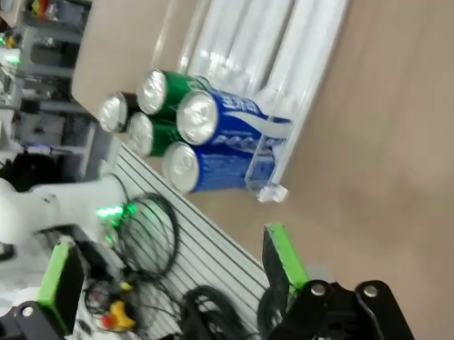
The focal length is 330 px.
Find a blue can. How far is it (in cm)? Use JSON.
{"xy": [214, 118], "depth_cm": 29.6}
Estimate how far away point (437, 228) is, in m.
0.26
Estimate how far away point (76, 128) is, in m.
3.01
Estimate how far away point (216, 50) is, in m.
0.48
